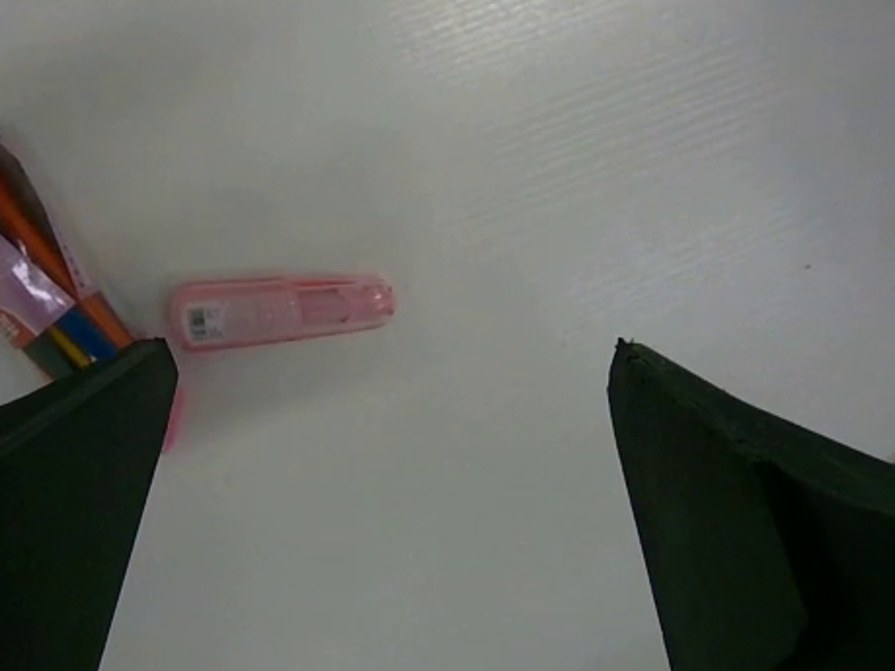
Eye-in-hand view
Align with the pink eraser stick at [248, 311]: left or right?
From what I can see, left.
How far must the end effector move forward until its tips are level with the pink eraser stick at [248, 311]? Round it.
I'd say 4 in.
